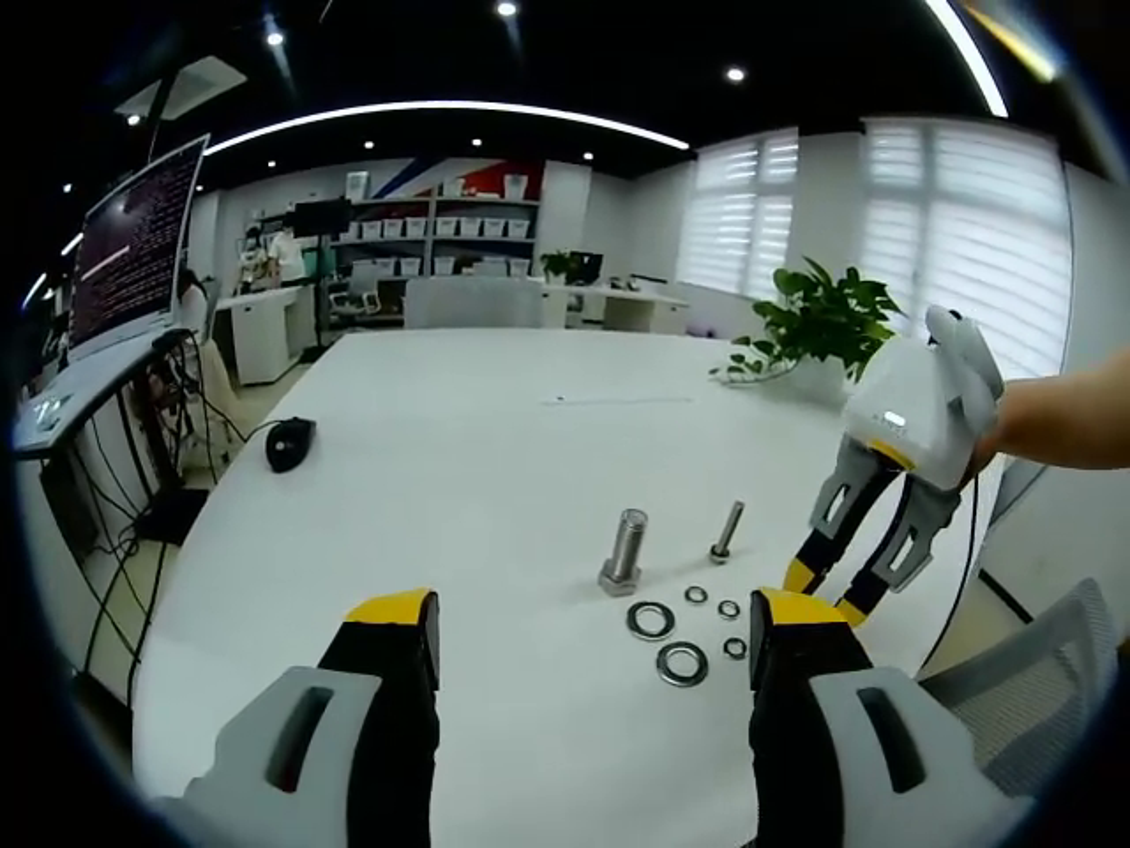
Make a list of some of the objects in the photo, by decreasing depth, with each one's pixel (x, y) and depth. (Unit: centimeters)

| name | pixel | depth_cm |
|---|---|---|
| white storage bin | [514, 186] | 458.8 |
| white storage bin | [468, 227] | 450.7 |
| white storage bin | [445, 227] | 439.9 |
| white storage bin | [415, 227] | 426.2 |
| white window blind | [737, 223] | 328.9 |
| green potted plant | [821, 318] | 74.3 |
| black computer mouse | [288, 442] | 33.4 |

